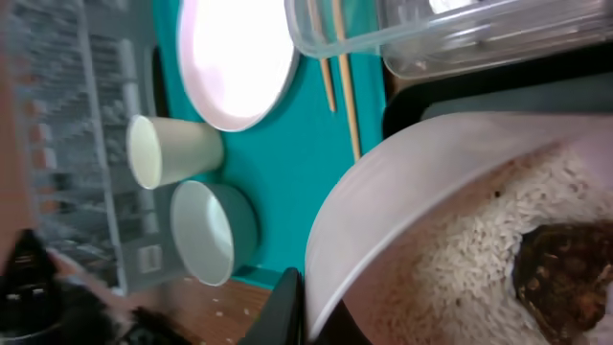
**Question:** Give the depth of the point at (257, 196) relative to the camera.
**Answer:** about 348 mm

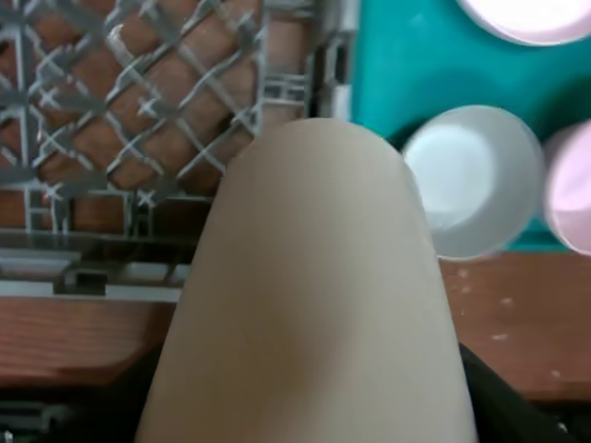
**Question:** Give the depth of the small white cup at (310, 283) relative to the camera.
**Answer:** about 74 mm

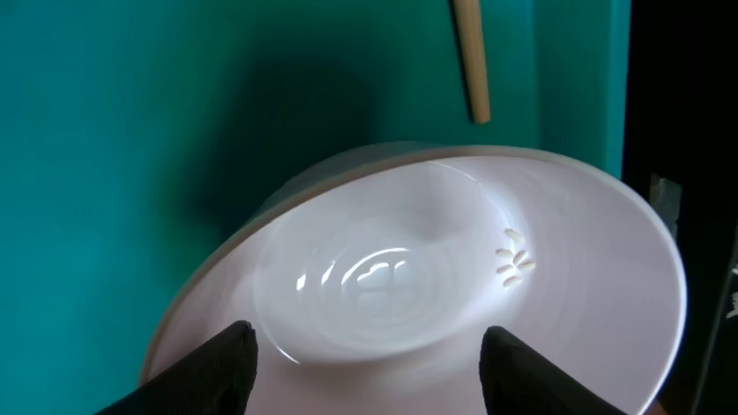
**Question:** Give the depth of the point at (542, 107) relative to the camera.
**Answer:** about 107 mm

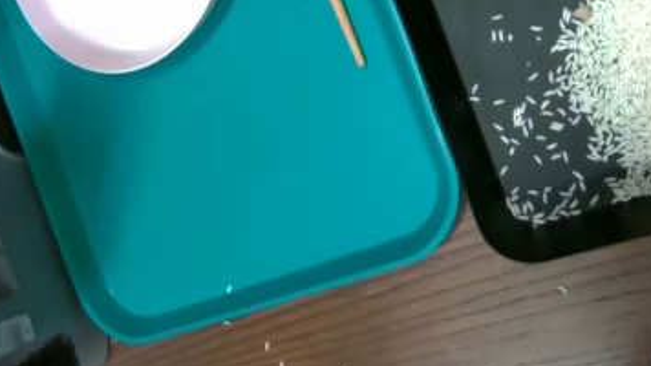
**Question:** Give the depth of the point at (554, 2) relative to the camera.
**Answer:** about 295 mm

